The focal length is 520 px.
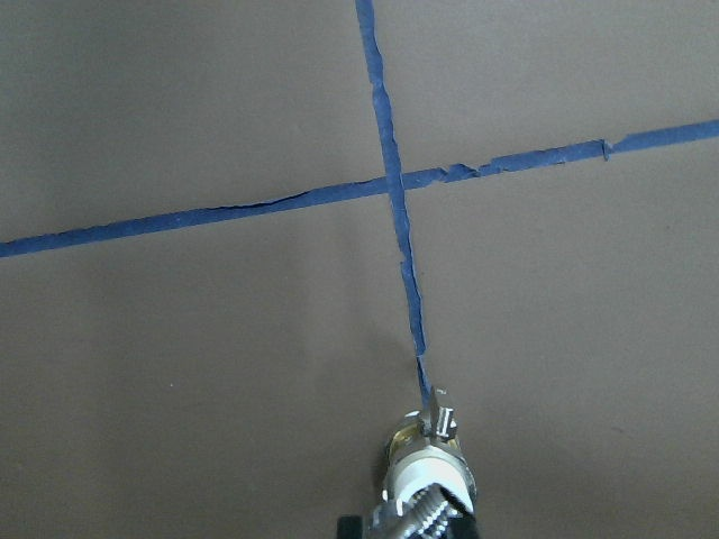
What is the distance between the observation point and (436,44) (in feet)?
1.034

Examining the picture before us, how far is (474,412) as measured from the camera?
0.315 meters

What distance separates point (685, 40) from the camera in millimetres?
308

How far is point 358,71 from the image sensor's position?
31.8 centimetres

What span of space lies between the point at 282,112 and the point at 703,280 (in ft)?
0.894

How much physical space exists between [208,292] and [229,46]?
0.153 m

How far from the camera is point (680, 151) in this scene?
30.8cm

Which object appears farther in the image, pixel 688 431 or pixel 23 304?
pixel 23 304

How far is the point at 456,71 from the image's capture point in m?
0.315

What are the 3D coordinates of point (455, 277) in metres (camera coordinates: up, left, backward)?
(-0.006, -0.057, -0.315)

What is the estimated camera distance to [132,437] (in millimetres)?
326

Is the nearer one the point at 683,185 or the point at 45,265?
the point at 683,185

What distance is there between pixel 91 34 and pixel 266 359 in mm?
233

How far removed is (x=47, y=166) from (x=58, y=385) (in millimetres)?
139

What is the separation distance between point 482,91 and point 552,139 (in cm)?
5.1

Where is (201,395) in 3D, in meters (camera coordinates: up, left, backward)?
(-0.080, 0.099, -0.324)

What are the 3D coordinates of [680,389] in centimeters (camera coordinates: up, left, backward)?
(-7.2, -19.0, -30.9)

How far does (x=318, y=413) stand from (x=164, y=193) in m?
0.167

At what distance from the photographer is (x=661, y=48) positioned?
0.308 meters

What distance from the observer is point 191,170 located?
1.062ft
